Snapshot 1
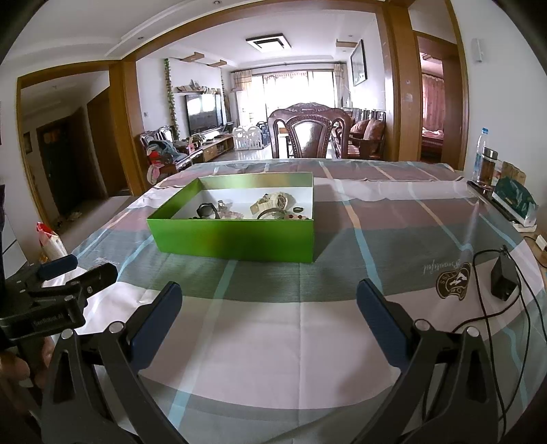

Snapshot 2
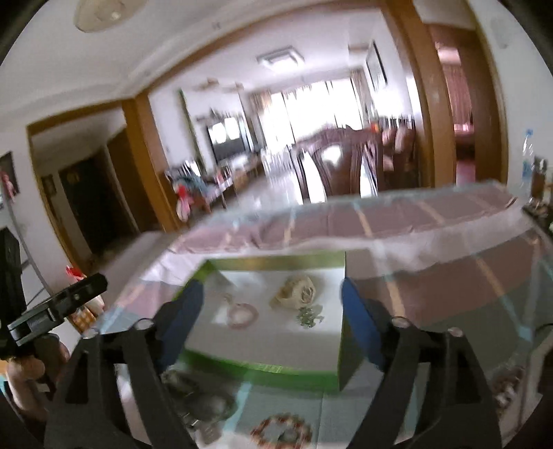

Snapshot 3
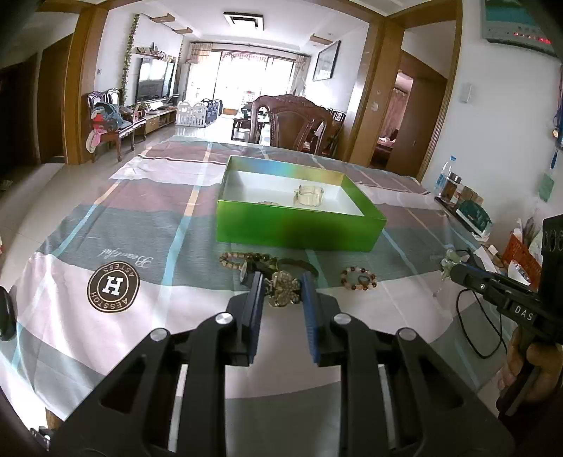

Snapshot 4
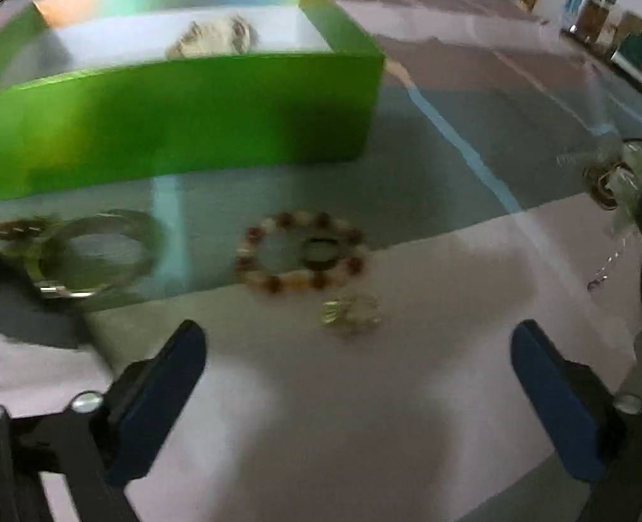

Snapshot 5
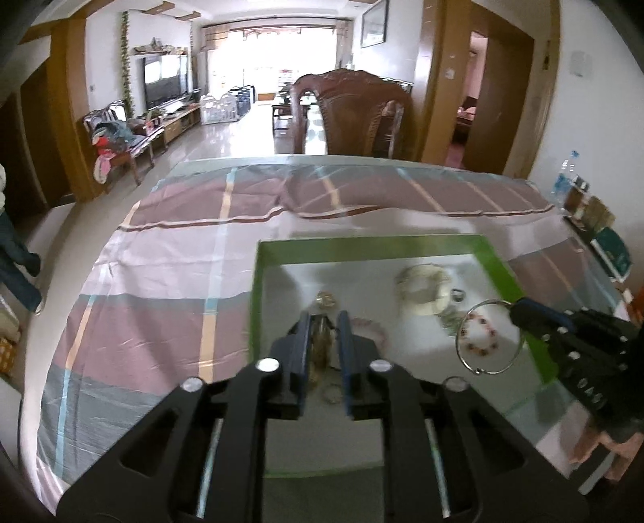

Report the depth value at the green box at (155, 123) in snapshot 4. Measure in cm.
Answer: Around 17.8 cm.
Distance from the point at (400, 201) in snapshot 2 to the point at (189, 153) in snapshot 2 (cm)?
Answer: Around 381.4 cm.
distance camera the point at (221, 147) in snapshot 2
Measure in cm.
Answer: Around 438.5 cm.
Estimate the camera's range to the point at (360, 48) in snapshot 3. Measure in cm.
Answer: Around 217.5 cm.
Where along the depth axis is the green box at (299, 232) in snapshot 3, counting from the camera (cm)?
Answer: Around 32.3 cm.
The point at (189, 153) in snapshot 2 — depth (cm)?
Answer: Around 358.4 cm.
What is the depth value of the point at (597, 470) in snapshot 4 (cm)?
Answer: Around 5.5 cm.
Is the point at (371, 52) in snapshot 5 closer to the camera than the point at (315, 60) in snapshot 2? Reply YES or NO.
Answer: YES.
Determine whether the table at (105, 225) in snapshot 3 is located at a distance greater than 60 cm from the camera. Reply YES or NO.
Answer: NO.
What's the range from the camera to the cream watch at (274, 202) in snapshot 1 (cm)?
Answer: Around 41.4 cm.
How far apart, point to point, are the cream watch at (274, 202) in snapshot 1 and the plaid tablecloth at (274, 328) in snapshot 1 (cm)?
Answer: Around 25.4 cm.
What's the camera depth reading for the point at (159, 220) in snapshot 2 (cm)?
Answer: Around 318.5 cm.
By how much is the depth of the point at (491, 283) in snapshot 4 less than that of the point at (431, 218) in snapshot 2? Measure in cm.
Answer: 23.8 cm.
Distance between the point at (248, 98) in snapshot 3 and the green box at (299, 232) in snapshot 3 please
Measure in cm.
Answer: Around 596.4 cm.
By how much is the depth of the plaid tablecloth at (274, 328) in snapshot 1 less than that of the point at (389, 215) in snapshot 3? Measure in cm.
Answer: 32.7 cm.
